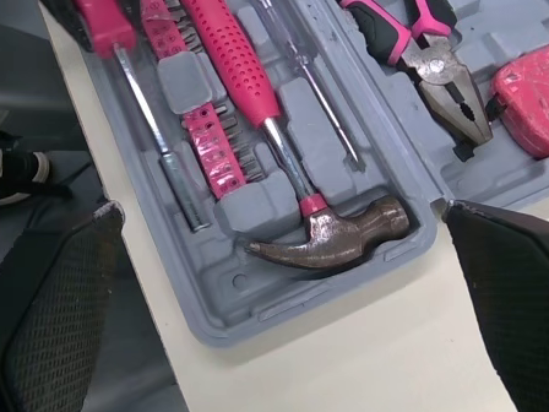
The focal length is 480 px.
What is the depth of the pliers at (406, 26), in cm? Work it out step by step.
Physical size ≈ 4.9 cm
Endpoints: (367, 50), (446, 2)
Size in pixels = √((446 − 367)² + (50 − 2)²) = 92 px
Depth = focal length × physical size ÷ size in pixels = 480 × 4.9 ÷ 92 = 25.6 cm
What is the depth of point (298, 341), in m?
0.223
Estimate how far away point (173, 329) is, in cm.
22.6
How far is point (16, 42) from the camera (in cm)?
40.1
